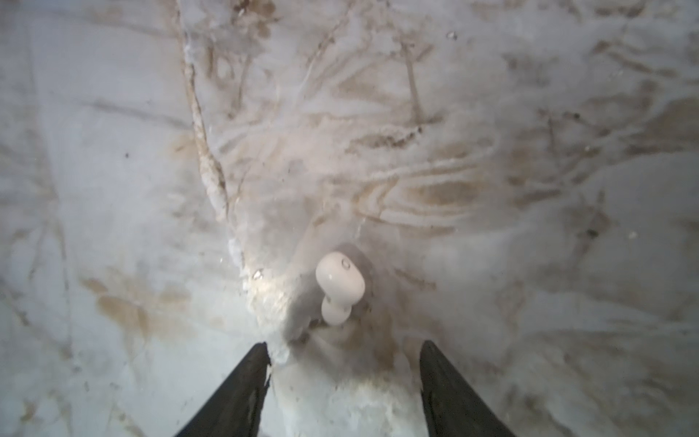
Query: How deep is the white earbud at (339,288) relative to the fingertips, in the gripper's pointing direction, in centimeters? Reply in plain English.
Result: The white earbud at (339,288) lies ahead of the gripper tips, along the gripper axis, by 1.3 cm.
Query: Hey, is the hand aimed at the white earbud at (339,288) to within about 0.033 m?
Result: Yes.
